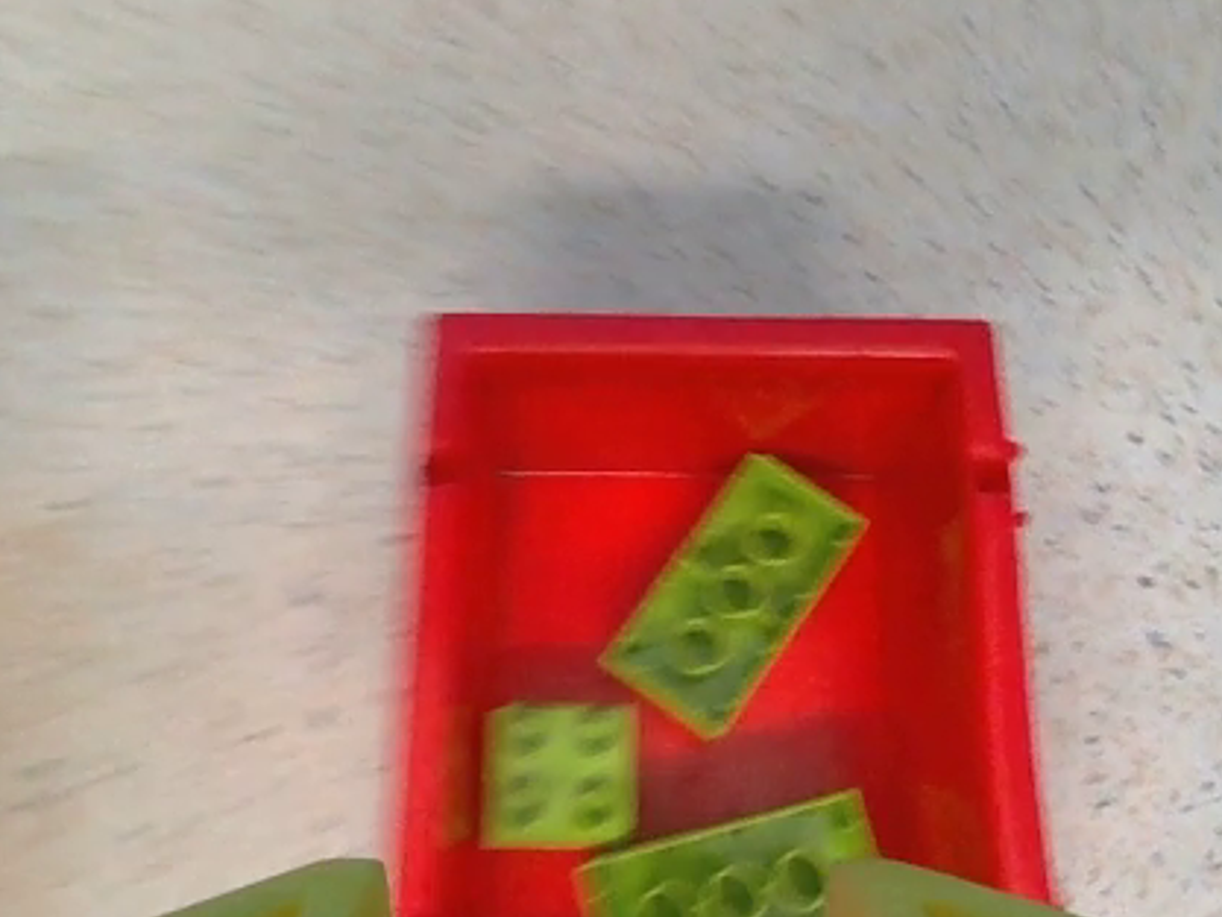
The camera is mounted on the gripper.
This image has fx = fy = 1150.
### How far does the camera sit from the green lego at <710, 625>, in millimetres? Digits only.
274

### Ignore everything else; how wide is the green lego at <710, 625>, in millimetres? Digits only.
33

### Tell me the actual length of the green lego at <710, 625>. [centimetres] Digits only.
6.5

